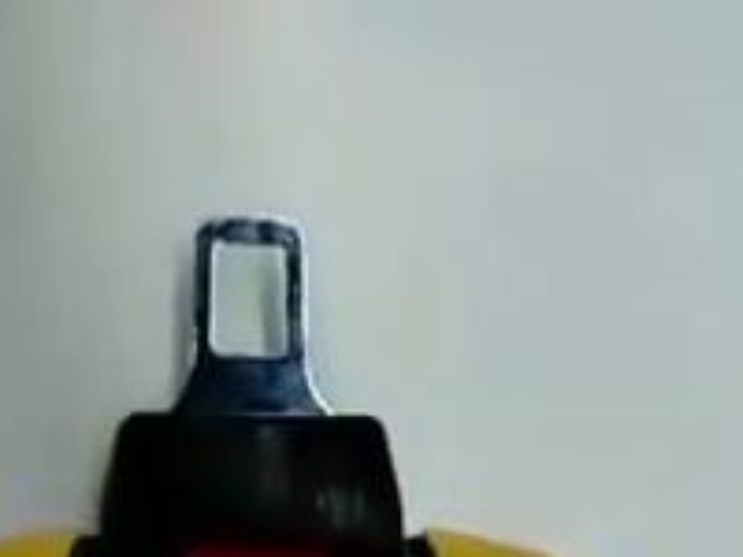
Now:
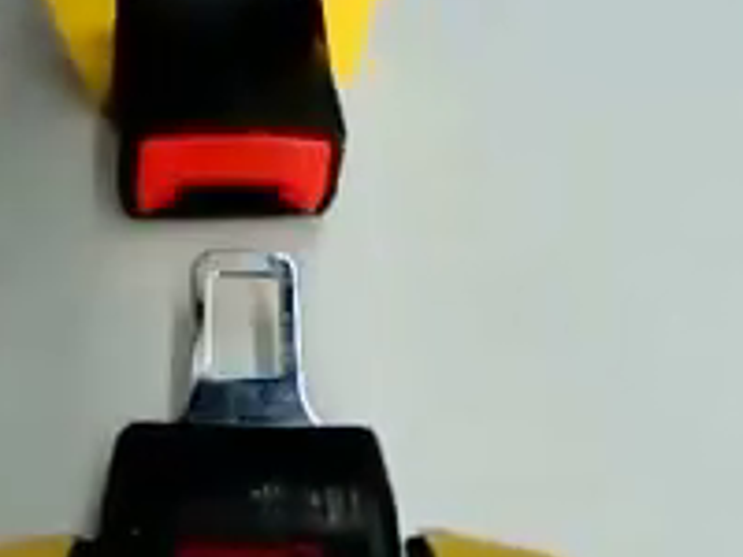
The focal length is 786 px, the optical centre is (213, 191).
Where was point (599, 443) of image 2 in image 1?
[483, 86]
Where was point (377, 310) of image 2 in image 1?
out of view
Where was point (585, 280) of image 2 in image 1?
out of view
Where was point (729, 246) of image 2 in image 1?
out of view
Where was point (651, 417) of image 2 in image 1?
[532, 75]
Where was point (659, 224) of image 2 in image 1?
out of view
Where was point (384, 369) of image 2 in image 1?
[297, 20]
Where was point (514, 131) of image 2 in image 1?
out of view
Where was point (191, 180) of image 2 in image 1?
out of view
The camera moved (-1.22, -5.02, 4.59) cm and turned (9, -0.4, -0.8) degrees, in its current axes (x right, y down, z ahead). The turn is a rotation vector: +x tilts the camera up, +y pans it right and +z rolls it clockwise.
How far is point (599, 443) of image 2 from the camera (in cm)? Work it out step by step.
In image 1: (483, 86)
Lens distortion: too large to triangulate
Depth by eye ~ 14.8 cm
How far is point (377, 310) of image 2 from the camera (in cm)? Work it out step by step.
In image 1: out of view, so can't triangulate
Depth by eye ~ 17.0 cm
